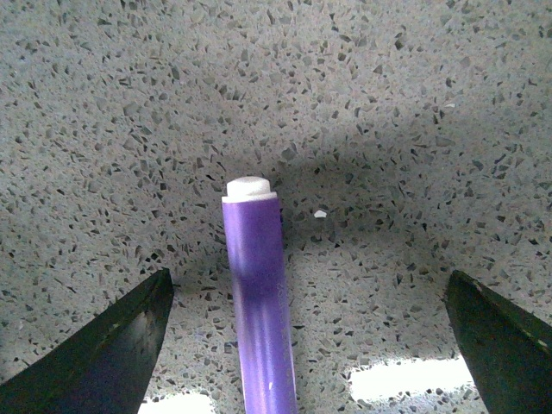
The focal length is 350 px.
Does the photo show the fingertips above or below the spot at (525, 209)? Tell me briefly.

In the photo, the fingertips are below the spot at (525, 209).

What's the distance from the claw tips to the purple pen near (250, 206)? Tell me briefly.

3 centimeters in a straight line.

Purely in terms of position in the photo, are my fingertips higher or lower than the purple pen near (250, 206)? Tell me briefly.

The fingertips are lower in the photo.

